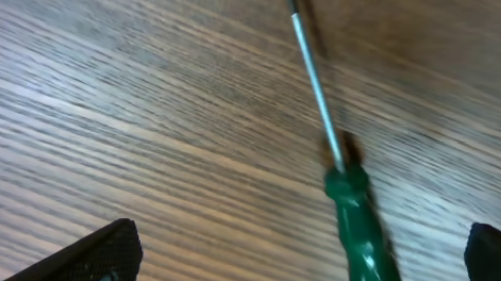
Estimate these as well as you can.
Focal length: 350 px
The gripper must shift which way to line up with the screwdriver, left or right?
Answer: right
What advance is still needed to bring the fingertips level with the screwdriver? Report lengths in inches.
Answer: 0.7
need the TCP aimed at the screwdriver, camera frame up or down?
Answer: down
